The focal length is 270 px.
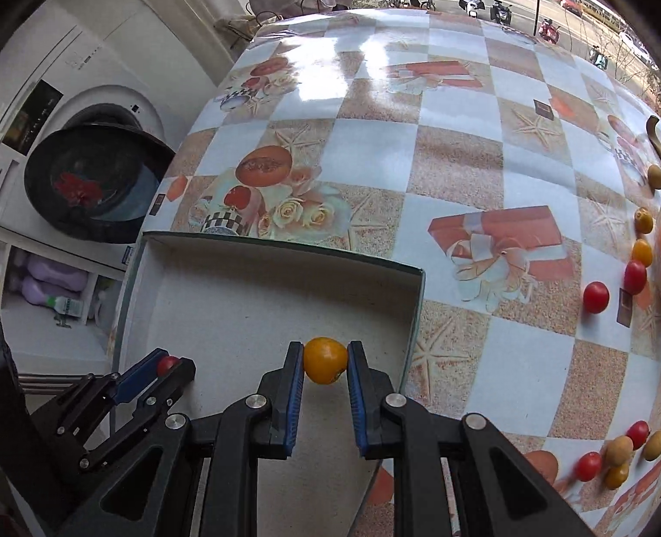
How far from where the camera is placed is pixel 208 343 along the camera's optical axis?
0.169 m

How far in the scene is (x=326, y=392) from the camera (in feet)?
0.460

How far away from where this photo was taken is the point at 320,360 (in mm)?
109

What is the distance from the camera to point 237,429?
61 mm

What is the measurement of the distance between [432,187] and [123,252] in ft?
3.084

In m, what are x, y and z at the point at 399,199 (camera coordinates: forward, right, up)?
(0.163, 0.044, 0.045)

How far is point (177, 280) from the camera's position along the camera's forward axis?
0.634 feet

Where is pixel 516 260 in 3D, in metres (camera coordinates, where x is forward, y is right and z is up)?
(0.132, 0.112, 0.007)

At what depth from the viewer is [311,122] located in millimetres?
202

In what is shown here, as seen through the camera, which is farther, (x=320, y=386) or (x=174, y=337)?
(x=174, y=337)

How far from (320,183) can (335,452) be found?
0.175m

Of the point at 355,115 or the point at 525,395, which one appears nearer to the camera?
the point at 525,395

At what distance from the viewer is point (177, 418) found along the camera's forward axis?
2.43 inches

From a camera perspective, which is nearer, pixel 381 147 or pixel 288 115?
pixel 381 147

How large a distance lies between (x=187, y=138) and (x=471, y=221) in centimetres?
30.1

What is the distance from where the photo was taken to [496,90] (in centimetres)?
16.4

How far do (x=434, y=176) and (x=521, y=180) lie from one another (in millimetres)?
65
